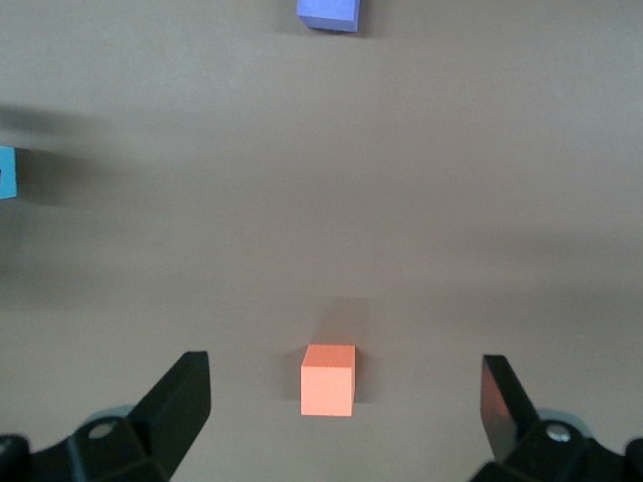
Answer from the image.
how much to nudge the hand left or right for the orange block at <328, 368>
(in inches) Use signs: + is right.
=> -1.9
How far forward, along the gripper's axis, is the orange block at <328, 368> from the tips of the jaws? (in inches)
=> 14.0
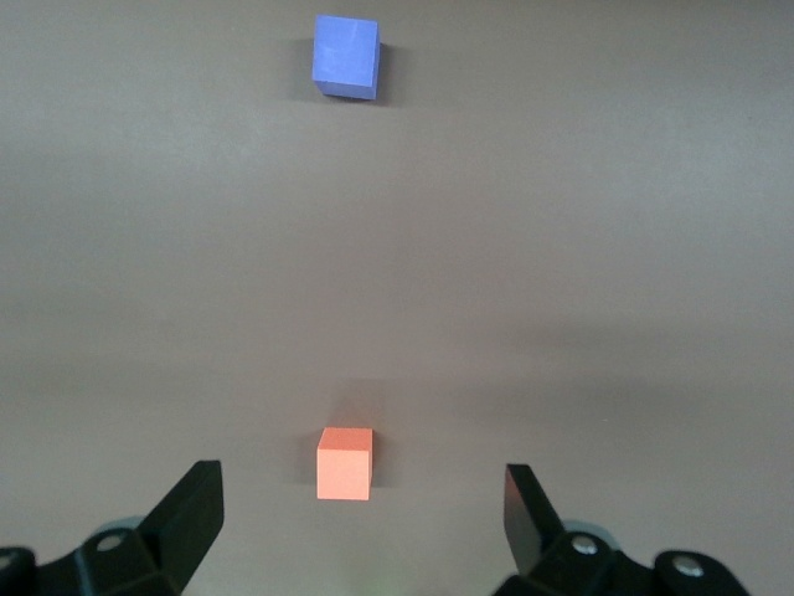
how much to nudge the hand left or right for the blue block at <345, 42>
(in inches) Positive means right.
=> -1.5
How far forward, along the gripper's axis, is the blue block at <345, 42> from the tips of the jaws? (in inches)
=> 13.1
